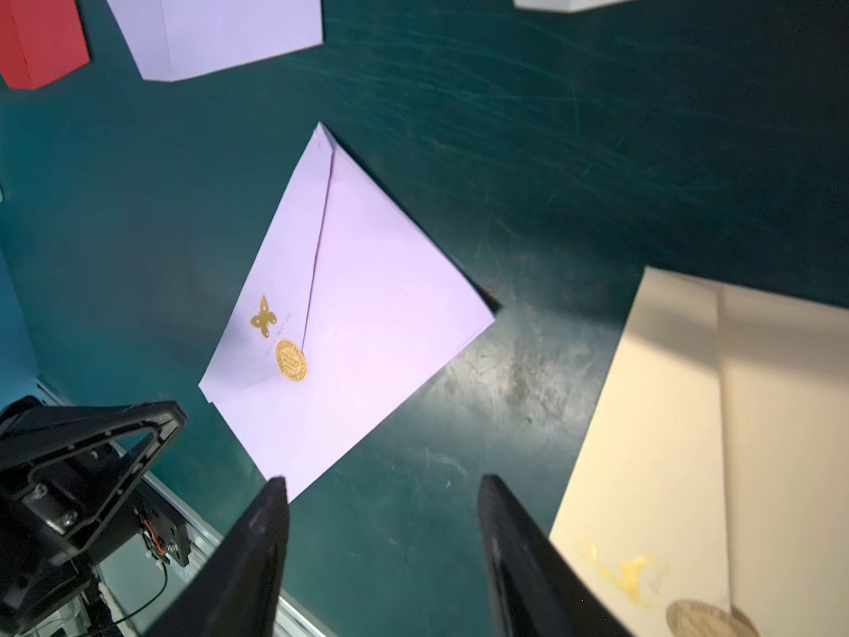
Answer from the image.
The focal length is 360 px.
depth from camera, the red envelope at pixel (31,32) vs the paper at pixel (186,38): farther
In this photo, the way the paper at pixel (186,38) must go, left or right, to reach the red envelope at pixel (31,32) is left.
